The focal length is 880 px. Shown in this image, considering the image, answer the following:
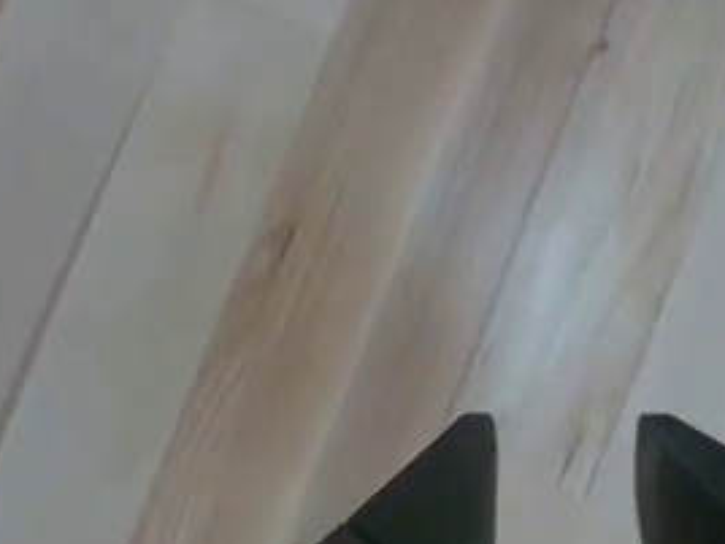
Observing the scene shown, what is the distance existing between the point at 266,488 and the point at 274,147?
4.08 inches

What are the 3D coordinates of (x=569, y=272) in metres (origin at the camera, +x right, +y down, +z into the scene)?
(0.068, 0.000, 0.278)

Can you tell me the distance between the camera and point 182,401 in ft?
0.888

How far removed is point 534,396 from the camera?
279 millimetres

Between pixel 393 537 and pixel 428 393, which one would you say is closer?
pixel 393 537

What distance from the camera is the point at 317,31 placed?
27.0cm

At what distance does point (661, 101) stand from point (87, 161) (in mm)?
178

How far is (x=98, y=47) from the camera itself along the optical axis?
0.266 m

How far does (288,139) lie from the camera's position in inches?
10.65

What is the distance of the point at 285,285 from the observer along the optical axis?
272 mm

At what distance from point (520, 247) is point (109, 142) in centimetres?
12.7

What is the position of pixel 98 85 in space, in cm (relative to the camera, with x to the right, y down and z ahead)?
(-7.4, -5.4, 26.6)

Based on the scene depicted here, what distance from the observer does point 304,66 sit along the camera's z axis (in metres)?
0.270

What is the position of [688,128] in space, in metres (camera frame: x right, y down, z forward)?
(0.108, -0.048, 0.280)

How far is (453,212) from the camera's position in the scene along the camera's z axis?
0.275m

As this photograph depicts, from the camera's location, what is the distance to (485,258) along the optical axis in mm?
276

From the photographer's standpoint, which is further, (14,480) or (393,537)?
(14,480)

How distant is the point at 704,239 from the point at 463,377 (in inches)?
3.68

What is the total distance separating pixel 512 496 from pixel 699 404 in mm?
71

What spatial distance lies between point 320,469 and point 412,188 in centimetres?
9.2
